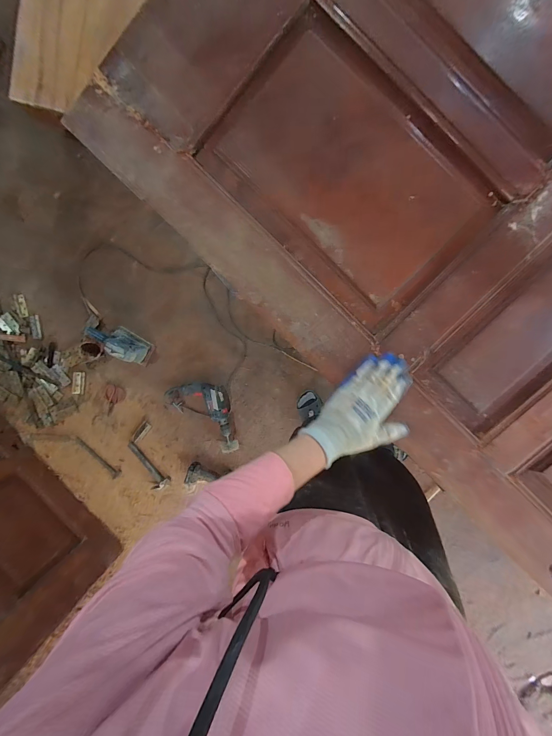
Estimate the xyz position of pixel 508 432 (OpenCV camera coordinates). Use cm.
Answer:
(38.9, 10.8, 48.3)

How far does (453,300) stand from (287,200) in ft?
1.018

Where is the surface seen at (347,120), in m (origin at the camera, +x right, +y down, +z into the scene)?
(0.106, -0.368, 0.430)

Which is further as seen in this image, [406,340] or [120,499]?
[120,499]

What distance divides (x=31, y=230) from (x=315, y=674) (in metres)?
1.668

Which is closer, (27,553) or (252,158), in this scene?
(252,158)

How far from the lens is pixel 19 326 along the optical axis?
50.44 inches

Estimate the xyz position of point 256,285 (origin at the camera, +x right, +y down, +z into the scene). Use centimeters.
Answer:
(-3.2, -13.8, 48.1)

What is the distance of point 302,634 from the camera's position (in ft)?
0.653

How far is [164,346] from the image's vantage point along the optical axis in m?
1.292

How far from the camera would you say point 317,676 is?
0.175 metres

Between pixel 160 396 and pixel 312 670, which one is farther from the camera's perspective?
pixel 160 396

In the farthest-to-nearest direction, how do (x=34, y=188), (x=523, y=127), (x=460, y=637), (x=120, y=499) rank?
(x=120, y=499) → (x=34, y=188) → (x=523, y=127) → (x=460, y=637)

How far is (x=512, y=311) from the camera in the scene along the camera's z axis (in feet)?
1.511

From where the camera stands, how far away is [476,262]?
17.70 inches

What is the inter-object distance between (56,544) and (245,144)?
170.6 cm

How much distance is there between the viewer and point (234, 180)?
469 millimetres

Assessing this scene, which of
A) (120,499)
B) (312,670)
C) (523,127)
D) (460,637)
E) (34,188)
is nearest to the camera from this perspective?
(312,670)

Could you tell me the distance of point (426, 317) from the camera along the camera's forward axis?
0.469 metres

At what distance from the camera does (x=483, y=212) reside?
1.446 feet

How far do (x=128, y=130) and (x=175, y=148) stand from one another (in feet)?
0.258

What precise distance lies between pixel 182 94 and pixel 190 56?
53 mm

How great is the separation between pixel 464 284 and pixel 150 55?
23.62 inches
